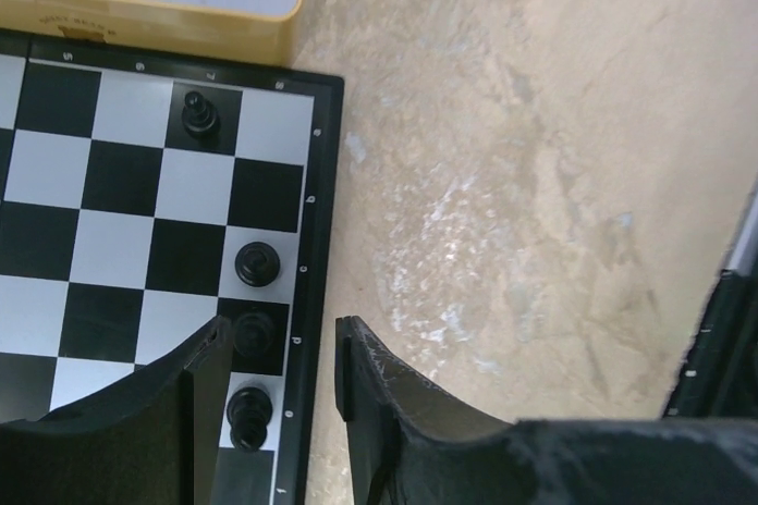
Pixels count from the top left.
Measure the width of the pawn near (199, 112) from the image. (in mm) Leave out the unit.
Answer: 15
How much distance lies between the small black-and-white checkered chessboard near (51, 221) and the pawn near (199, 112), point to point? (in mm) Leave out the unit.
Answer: 79
